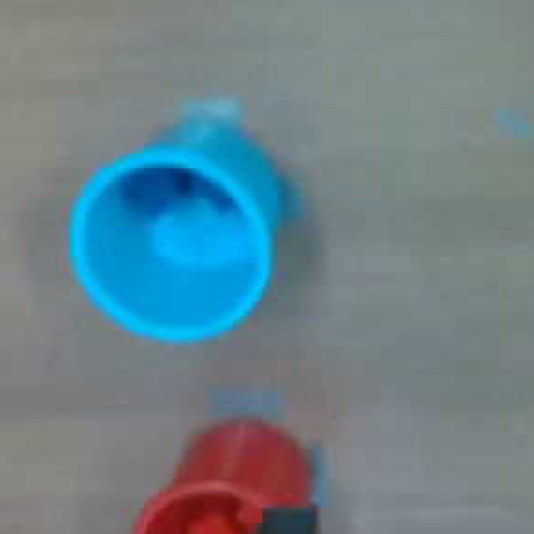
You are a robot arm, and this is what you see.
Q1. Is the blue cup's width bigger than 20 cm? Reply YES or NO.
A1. NO

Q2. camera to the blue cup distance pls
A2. approximately 62.2 cm

